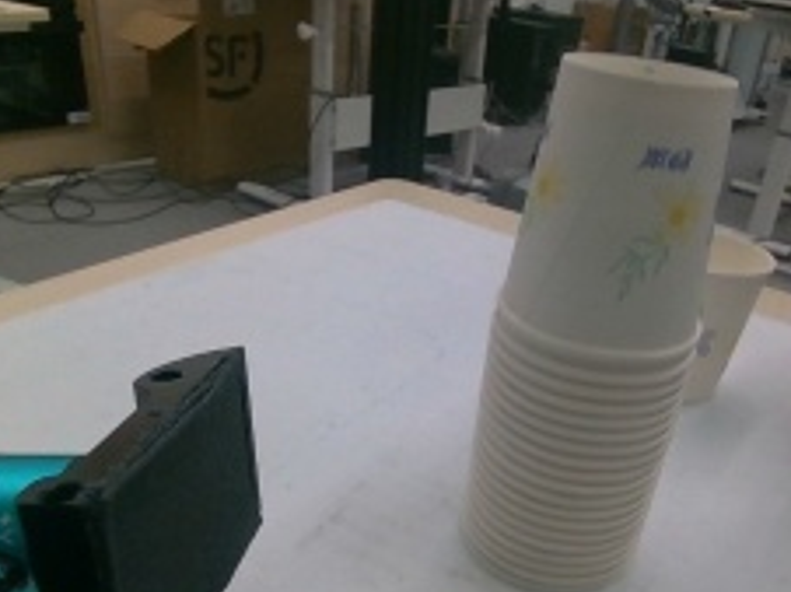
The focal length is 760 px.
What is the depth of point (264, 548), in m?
0.290
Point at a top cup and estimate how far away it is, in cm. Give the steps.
Pixel: (603, 281)
Edge pixels: (530, 186), (712, 218)
Apparent span = √((712 - 530)² + (218 - 186)²) = 185 px
True span ≈ 5.6 cm
Distance = focal length × true span / apparent span = 760 × 5.6 / 185 = 23.0 cm
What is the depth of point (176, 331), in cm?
42.7
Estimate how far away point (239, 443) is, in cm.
9.7
